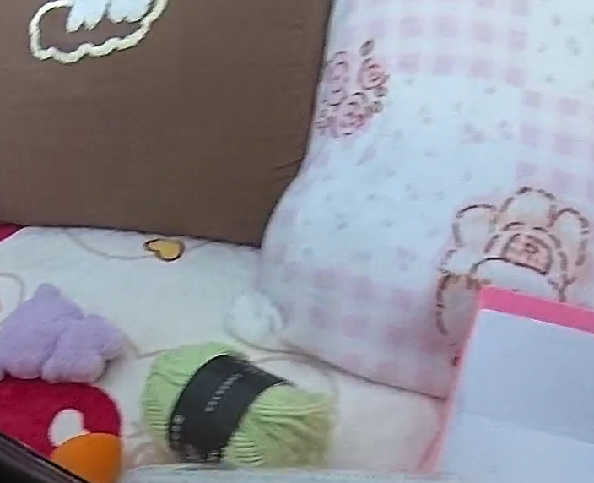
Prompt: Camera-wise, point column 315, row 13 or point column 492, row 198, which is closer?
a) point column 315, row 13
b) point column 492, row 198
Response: b) point column 492, row 198

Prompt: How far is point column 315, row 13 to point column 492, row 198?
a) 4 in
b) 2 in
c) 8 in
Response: c) 8 in

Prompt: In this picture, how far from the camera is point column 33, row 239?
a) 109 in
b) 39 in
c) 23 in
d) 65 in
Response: c) 23 in

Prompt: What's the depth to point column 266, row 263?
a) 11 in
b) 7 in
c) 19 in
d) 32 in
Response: c) 19 in

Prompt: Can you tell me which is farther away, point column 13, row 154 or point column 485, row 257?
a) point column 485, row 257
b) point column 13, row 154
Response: b) point column 13, row 154

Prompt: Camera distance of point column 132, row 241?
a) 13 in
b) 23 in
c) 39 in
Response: b) 23 in

